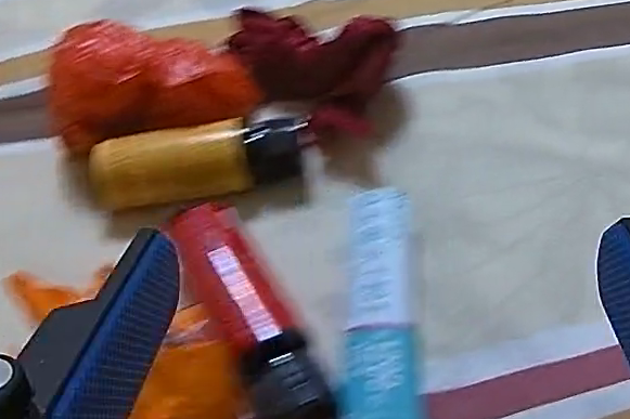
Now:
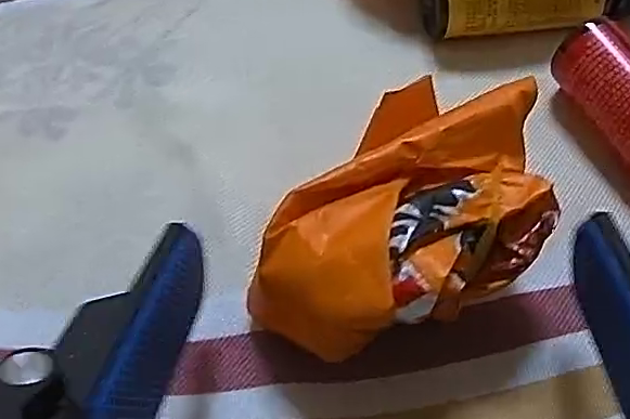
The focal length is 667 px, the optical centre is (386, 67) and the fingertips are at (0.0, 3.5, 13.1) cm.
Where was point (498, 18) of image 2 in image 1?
[148, 193]
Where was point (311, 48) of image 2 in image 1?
[23, 217]
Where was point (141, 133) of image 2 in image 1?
out of view
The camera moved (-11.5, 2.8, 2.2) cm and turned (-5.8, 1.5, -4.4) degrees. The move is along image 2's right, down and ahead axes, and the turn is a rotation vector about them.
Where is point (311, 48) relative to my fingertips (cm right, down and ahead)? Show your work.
Same point in image 1: (23, 217)
Lens distortion: too large to triangulate
Depth: about 18.4 cm
Right of the camera = (x - centre x) * depth / focal length = (311 - 386) * 18.4 / 667 = -2.1 cm
Down from the camera = (y - centre y) * depth / focal length = (48 - 67) * 18.4 / 667 = -0.5 cm
Offset = (right, down, depth) - fingertips = (-2.1, -0.5, 18.4) - (0.0, 3.5, 13.1) = (-2.1, -4.0, 5.3) cm
Is that point where the fingertips would close? no
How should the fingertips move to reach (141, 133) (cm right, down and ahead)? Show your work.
Same point in image 1: out of view, so can't triangulate
Depth: about 16.2 cm
Right of the camera: about -6.3 cm
Down from the camera: about 1.7 cm
Offset = (right, down, depth) - fingertips = (-6.3, 1.7, 16.2) - (0.0, 3.5, 13.1) = (-6.3, -1.8, 3.1) cm
Is that point where the fingertips would close? no
